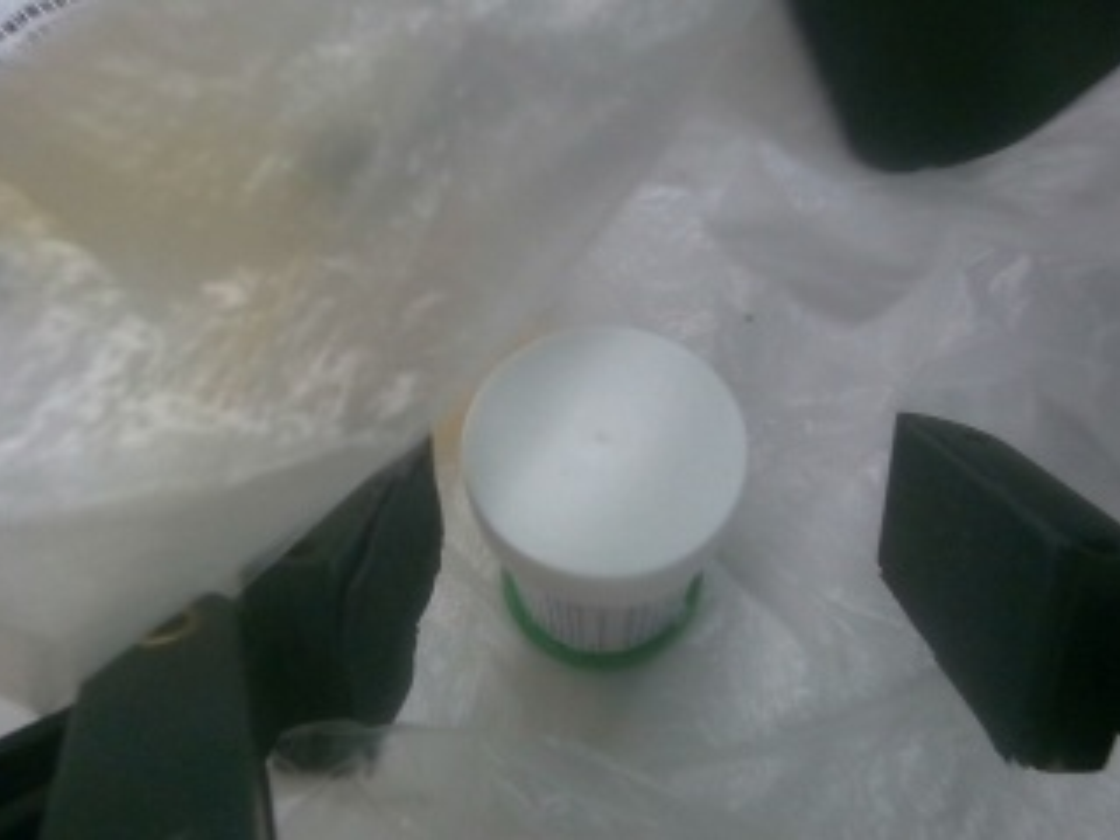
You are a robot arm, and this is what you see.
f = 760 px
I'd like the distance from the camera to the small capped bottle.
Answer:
Relative to the camera, the small capped bottle sits at a depth of 106mm.
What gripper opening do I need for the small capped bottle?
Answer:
To grasp the small capped bottle, the gripper must open about 42mm.
